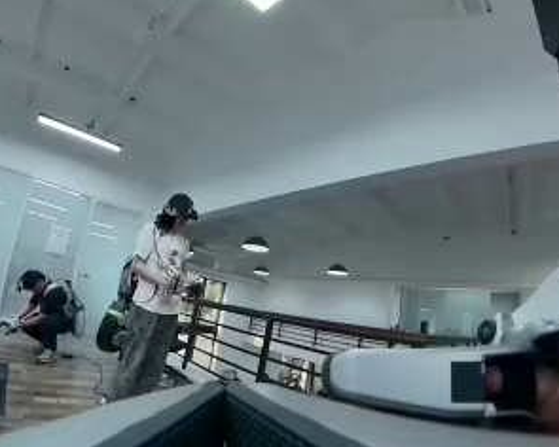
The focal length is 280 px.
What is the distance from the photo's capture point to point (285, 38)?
10.074 feet

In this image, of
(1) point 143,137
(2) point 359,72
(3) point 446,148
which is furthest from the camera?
(1) point 143,137

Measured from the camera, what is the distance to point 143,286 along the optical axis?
167.1 centimetres

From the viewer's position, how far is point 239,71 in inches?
141.06

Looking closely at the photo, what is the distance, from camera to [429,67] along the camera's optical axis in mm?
2341

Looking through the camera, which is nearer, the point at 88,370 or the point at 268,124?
the point at 88,370

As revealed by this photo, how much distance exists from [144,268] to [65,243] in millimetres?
3787

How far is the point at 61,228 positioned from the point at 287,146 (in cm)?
407.5

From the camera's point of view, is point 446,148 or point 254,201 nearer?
point 446,148

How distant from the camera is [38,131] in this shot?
3871 mm

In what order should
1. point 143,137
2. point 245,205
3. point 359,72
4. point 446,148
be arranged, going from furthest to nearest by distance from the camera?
point 143,137 → point 245,205 → point 359,72 → point 446,148

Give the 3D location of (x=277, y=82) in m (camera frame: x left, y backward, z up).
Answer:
(-0.018, -3.685, 1.901)

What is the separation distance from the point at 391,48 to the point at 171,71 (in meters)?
2.82

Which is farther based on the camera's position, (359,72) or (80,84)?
(80,84)

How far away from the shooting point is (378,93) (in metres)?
2.62

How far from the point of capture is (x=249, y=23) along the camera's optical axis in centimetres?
290.5

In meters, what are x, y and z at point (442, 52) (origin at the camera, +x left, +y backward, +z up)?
(-1.503, -2.285, 1.522)

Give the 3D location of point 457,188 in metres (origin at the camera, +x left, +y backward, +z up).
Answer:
(-3.263, -4.993, 0.650)

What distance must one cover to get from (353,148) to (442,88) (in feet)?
3.03

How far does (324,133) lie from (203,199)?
207.0cm

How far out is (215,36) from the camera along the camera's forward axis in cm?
307.4

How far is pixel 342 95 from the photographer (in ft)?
9.54

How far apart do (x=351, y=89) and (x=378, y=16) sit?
0.85 metres
